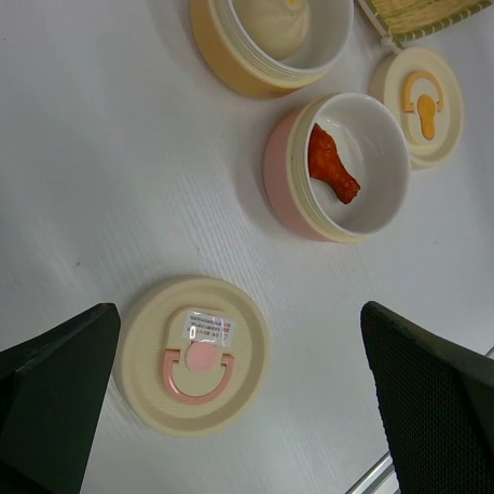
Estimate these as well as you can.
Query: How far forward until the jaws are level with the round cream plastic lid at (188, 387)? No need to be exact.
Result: 4 cm along the approach axis.
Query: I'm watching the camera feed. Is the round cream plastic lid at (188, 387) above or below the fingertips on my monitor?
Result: In the camera image, the round cream plastic lid at (188, 387) is below the fingertips.
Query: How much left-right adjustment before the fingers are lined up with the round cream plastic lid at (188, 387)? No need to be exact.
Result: Best guess: 3 cm left.
